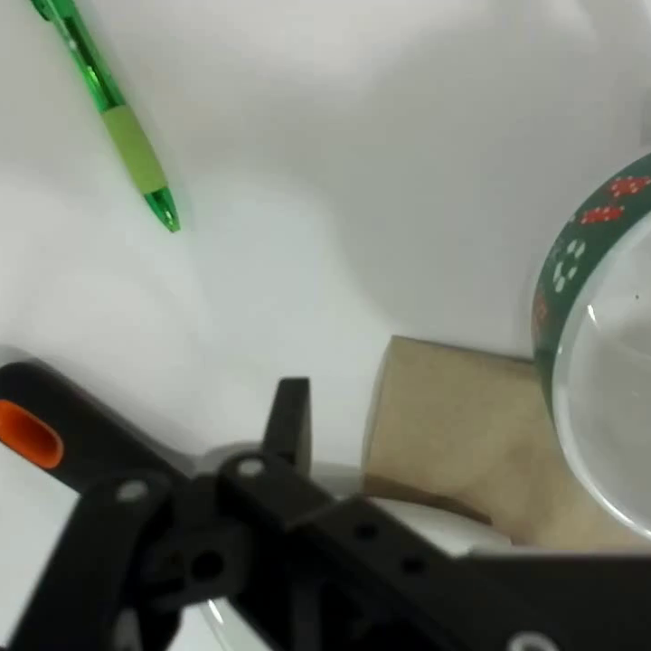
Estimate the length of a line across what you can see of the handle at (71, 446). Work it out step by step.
Actual size ≈ 3.3 cm
Opposite edges: (52, 475), (100, 405)
Size in pixels = √((100 − 52)² + (475 − 405)²) = 85 px
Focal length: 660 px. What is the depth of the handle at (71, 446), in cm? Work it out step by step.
Depth = focal length × actual size / size in pixels = 660 × 3.3 / 85 = 25.6 cm
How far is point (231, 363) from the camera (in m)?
0.27
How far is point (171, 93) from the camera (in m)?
0.23
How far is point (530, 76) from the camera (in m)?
0.22
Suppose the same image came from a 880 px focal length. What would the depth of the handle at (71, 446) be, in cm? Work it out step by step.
Depth = focal length × actual size / size in pixels = 880 × 3.3 / 85 = 34.2 cm
